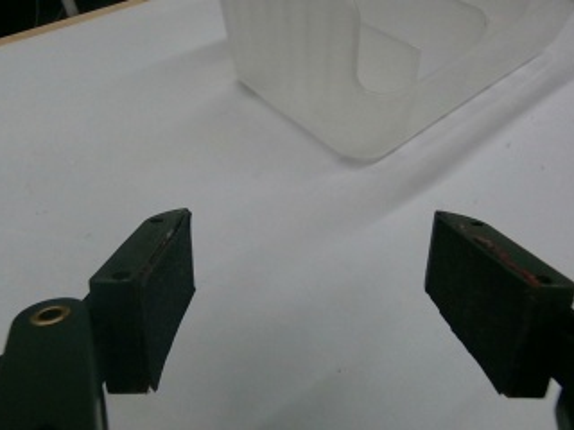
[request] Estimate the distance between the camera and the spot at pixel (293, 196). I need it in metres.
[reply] 0.211 m
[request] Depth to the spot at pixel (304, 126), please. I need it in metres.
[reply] 0.237 m
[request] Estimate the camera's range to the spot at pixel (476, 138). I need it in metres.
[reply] 0.239 m
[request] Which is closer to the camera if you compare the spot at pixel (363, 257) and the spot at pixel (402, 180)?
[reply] the spot at pixel (363, 257)
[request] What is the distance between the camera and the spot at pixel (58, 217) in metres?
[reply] 0.201 m
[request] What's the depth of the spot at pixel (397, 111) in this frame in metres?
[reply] 0.195 m
